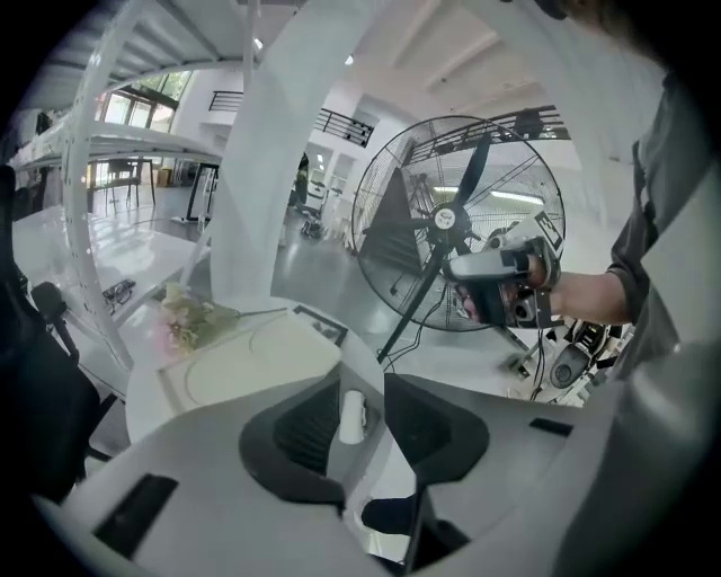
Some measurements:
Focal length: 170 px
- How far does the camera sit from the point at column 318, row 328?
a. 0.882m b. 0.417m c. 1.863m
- b
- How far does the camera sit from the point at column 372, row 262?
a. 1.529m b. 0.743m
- b
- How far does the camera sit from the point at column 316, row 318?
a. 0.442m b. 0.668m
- a
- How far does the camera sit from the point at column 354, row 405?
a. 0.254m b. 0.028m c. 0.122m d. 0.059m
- a
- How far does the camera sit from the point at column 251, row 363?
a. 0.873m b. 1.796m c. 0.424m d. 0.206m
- d
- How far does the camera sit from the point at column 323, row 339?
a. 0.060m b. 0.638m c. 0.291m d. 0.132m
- c
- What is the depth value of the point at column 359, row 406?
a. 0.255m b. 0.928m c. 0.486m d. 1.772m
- a
